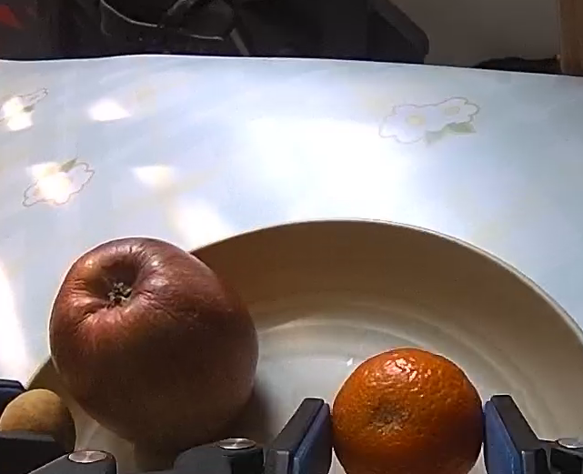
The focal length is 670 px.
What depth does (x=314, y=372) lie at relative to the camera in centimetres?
21.3

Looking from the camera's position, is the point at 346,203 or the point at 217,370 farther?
the point at 346,203

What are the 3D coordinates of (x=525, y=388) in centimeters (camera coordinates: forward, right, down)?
(17.6, 6.4, 4.2)

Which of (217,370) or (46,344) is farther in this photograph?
(46,344)

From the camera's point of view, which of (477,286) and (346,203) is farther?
(346,203)

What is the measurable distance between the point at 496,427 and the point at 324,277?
0.377ft

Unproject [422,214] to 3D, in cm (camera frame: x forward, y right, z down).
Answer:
(25.8, 5.0, -0.9)

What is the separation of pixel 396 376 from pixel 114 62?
0.39 metres

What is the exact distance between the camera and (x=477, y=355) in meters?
0.19

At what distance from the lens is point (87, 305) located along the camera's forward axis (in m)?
0.18

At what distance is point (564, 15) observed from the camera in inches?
12.03

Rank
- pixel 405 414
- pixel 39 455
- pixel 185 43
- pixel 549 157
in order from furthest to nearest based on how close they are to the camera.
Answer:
pixel 185 43 → pixel 549 157 → pixel 39 455 → pixel 405 414

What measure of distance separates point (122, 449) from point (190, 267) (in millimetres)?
69

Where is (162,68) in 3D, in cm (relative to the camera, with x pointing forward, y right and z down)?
(42.2, -8.5, -10.7)

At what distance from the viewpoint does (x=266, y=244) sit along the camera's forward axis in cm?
23.1

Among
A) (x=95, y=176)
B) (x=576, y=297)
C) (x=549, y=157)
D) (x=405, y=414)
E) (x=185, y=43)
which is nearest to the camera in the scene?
(x=405, y=414)

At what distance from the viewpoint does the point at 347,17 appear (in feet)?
2.40

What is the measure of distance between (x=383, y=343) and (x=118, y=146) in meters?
0.22

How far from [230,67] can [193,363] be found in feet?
0.84

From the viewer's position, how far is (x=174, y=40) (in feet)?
1.97

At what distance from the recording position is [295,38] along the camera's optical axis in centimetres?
77.2

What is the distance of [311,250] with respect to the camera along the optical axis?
8.92 inches

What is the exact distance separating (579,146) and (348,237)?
11.3cm
